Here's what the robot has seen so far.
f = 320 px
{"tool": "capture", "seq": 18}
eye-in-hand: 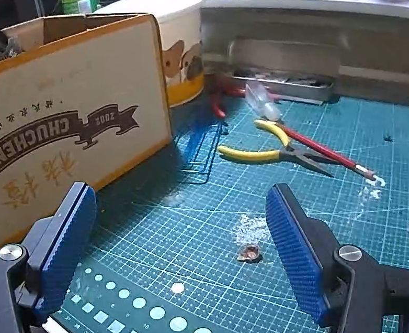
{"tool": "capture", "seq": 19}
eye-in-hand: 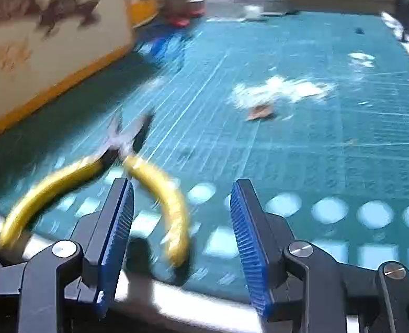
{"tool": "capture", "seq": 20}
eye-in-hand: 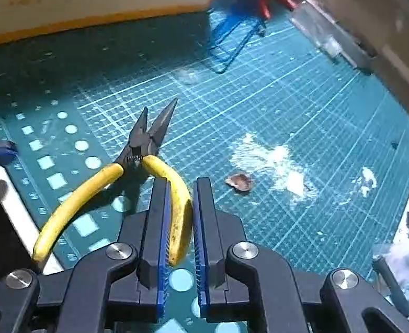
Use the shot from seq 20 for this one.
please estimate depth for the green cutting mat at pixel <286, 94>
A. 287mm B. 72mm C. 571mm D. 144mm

A.

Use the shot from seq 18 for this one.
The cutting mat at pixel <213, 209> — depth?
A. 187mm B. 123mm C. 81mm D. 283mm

D.

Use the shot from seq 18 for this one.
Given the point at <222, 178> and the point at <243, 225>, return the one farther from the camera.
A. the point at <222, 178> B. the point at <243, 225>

A.

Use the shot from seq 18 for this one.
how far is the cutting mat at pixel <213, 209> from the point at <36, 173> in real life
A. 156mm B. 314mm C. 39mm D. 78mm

A.

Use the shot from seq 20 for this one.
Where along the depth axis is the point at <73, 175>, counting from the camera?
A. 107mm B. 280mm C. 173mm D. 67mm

C.

